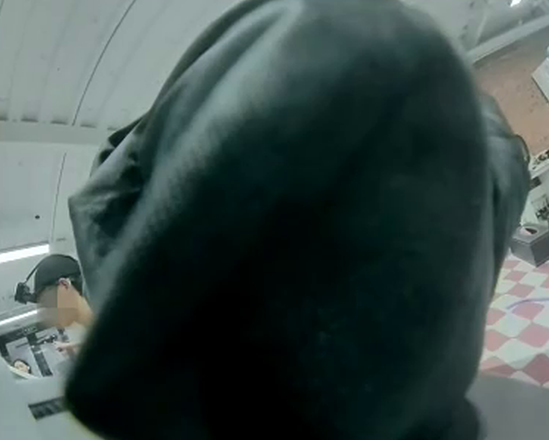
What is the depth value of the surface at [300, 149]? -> About 9 cm
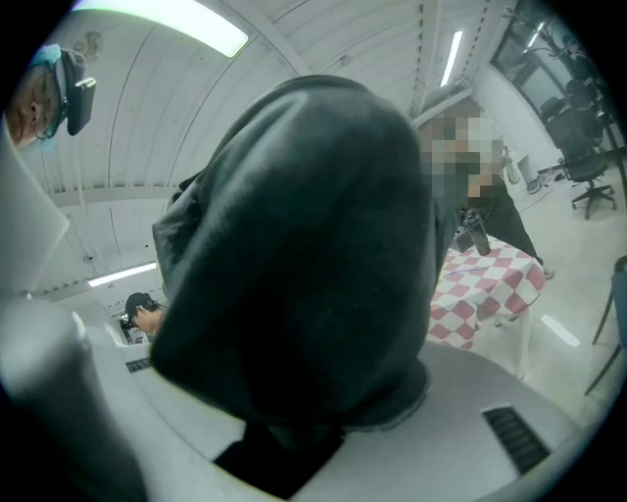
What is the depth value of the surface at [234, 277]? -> About 9 cm
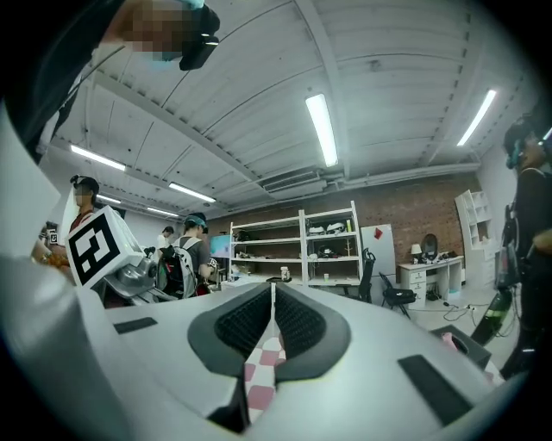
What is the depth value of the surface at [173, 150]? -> About 205 cm
